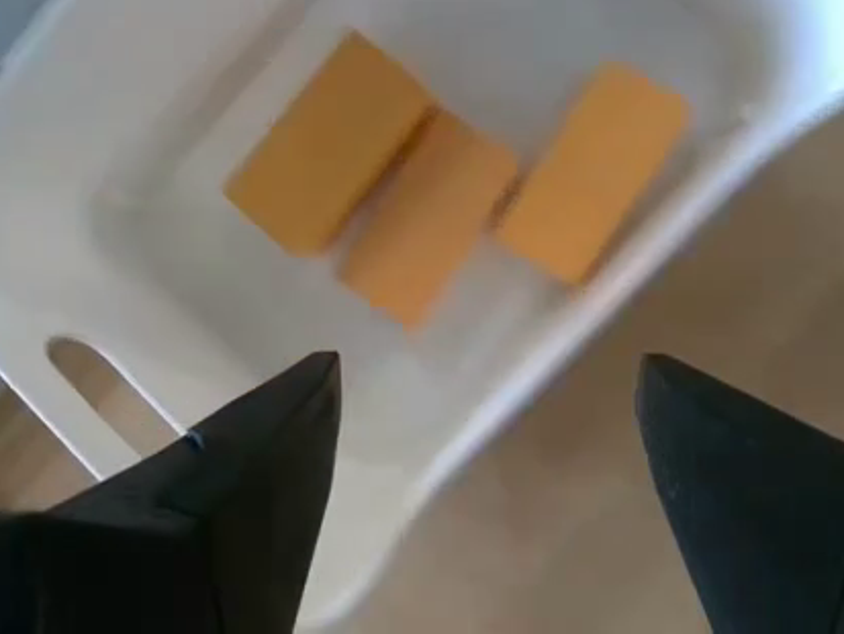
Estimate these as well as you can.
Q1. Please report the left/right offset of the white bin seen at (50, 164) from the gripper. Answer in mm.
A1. It comes to 117 mm left.

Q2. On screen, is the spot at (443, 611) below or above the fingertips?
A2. The spot at (443, 611) appears below the fingertips in the shot.

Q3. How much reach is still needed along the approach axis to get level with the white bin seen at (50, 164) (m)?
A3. Roughly 0.082 m.

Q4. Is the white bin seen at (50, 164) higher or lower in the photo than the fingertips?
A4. In the photo, the white bin seen at (50, 164) appears higher than the fingertips.

